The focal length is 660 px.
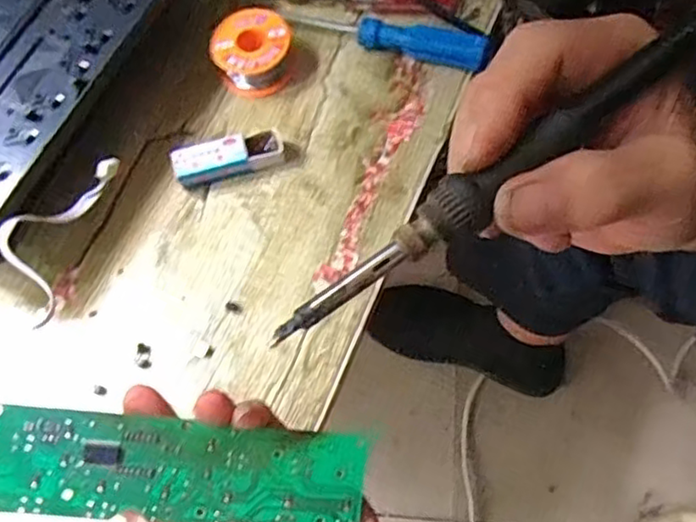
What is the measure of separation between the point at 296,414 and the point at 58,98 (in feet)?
0.819

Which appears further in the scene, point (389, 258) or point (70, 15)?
point (70, 15)

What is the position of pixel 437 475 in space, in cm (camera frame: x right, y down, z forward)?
(11.1, 26.5, 81.2)

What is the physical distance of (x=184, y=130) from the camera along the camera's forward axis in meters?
0.462

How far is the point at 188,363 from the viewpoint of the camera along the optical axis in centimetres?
40.3

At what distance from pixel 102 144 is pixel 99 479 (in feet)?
0.762

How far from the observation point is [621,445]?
0.820 m

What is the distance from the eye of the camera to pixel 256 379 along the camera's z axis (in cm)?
39.7

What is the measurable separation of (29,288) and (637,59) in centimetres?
37.7

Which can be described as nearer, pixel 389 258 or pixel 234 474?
pixel 389 258

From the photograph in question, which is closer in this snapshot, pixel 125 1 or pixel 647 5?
pixel 125 1

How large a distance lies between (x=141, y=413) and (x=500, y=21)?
0.379m

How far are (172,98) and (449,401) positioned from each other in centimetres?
54.3

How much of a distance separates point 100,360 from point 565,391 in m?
0.612

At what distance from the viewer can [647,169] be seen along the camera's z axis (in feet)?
0.699

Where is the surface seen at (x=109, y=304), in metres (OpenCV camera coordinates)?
(-0.153, 0.028, 0.421)

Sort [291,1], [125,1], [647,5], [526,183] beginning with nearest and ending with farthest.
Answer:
1. [526,183]
2. [125,1]
3. [291,1]
4. [647,5]

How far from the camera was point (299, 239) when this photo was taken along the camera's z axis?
1.399 feet

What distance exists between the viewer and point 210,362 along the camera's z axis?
1.317ft

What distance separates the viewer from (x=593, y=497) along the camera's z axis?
0.804 m

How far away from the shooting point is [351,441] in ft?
1.032

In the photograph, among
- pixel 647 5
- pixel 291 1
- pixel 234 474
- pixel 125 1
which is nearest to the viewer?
pixel 234 474

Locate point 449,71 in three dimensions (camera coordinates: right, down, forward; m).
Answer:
(0.072, -0.133, 0.463)
